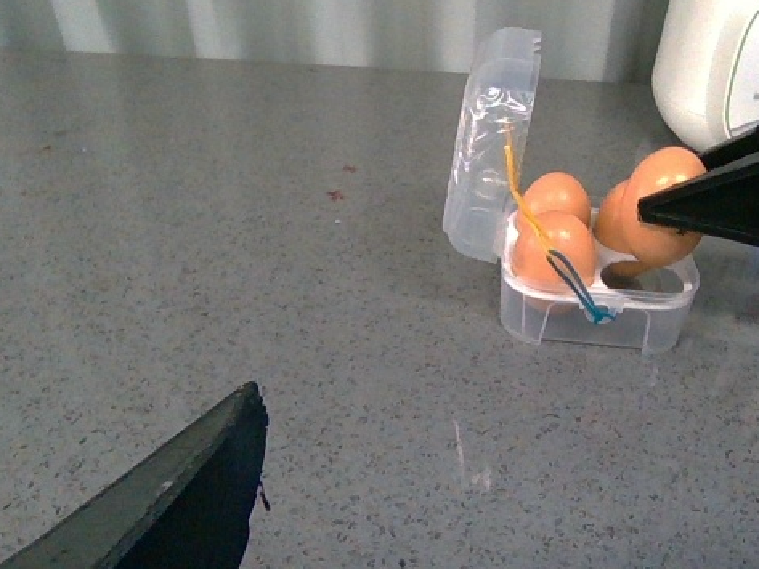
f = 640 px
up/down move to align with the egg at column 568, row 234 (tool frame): Down 7.1 cm
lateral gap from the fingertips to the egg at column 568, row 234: Right 4.0 cm
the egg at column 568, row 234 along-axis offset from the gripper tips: 20.2 cm
